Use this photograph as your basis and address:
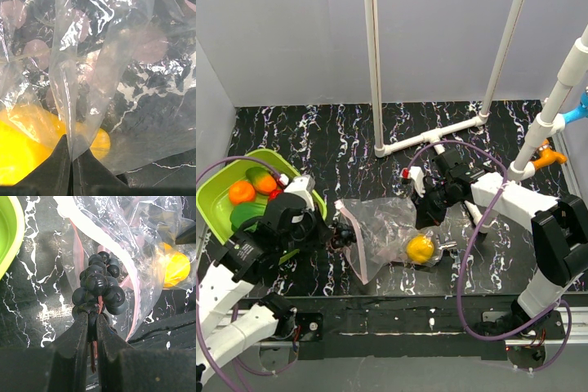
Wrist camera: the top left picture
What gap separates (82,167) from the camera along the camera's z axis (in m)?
0.10

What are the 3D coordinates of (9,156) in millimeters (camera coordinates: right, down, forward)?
(-54, 36, 158)

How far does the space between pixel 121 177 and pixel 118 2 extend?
13.0 centimetres

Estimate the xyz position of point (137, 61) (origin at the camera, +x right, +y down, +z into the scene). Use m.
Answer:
(0.027, -0.025, 0.186)

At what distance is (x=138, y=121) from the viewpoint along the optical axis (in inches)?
7.66

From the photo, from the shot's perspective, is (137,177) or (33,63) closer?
(33,63)

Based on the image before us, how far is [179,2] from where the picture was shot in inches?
7.24

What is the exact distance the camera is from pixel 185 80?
0.604 ft

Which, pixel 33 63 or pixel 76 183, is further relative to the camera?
pixel 33 63

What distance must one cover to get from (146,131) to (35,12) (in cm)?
11.7

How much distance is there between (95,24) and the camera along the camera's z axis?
176mm

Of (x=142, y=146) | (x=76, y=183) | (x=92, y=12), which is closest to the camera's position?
(x=76, y=183)

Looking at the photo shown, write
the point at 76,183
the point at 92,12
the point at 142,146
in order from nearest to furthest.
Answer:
the point at 76,183
the point at 92,12
the point at 142,146

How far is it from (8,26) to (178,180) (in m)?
0.17

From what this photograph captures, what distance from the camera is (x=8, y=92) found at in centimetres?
17.0

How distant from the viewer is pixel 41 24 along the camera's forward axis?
19.0 centimetres

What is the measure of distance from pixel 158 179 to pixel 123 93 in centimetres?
7.2

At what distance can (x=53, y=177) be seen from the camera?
0.08 m

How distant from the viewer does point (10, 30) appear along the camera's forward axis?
0.632ft

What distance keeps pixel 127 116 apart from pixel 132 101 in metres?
0.01

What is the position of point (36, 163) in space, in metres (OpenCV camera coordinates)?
(-0.036, 0.038, 0.153)
